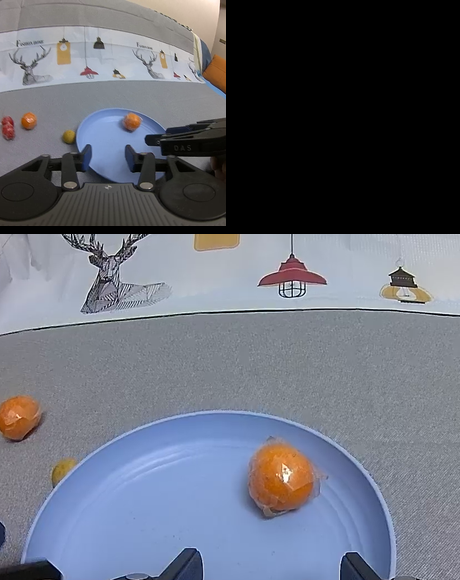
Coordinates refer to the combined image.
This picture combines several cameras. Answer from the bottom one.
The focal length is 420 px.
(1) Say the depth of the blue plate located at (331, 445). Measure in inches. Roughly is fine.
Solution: 10 inches
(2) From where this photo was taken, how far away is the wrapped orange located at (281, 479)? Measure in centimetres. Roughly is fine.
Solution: 23 centimetres
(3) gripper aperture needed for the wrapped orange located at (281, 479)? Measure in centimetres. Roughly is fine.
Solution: 4 centimetres
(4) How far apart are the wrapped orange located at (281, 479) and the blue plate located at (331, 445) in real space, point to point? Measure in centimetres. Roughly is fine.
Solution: 4 centimetres
